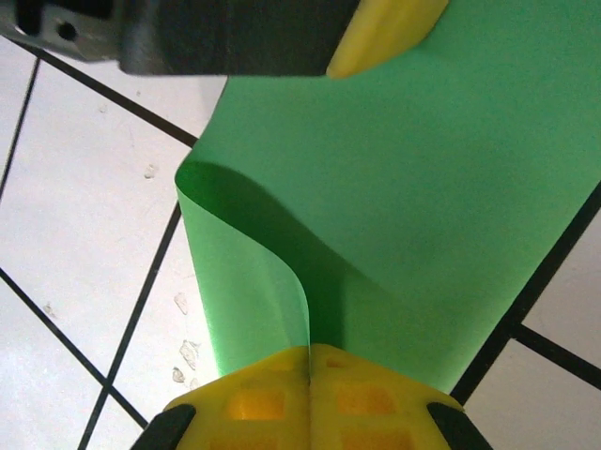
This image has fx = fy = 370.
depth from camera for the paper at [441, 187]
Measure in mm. Around 90 mm.
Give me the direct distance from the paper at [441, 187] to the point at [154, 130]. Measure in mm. Roughly 98 mm.
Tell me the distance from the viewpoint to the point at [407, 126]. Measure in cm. Looks like 9 cm.
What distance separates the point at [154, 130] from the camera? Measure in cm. Roughly 13 cm.
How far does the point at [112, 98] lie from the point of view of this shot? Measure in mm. Its depth is about 139 mm.
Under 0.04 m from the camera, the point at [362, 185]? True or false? false
